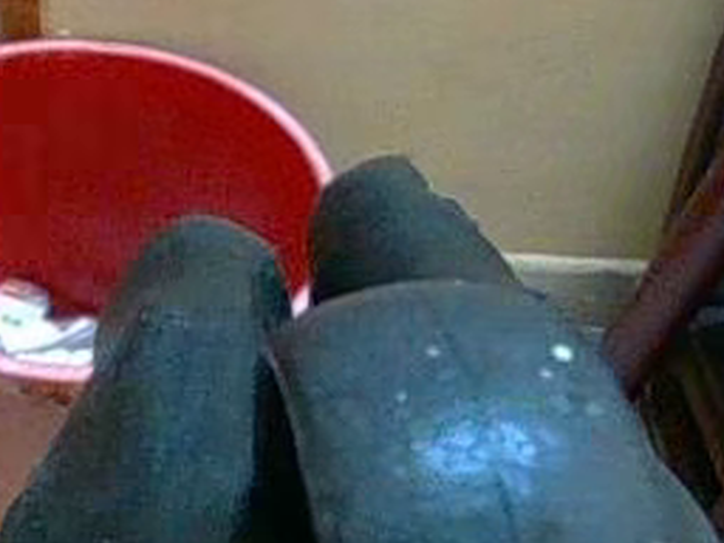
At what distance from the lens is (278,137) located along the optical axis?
736 mm

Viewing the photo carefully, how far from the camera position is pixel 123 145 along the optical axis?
2.623 feet

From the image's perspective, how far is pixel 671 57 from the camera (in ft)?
2.663

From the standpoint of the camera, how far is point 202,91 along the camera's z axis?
75.3 cm

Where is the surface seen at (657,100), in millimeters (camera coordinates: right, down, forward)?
(210, -124, 842)

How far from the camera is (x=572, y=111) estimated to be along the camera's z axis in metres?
0.845

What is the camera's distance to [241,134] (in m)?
0.758

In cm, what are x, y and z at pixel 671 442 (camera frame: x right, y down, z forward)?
(22.9, 12.6, 89.6)

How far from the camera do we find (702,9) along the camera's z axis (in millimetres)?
781

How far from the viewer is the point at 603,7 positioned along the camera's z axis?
2.529 ft

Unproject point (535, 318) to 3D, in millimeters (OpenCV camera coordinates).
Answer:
(10, 3, 70)

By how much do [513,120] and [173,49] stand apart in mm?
252

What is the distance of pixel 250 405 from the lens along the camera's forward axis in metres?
0.067
